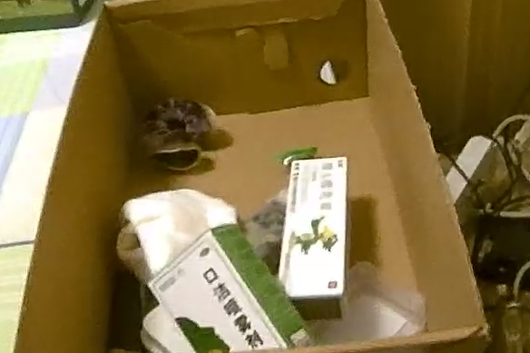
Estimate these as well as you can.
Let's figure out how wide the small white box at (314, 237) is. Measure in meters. 0.039 m
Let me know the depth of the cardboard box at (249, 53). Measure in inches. 21.4 in
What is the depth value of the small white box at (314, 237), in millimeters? 412 mm
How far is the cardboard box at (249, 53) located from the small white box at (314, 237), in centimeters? 19.7 cm
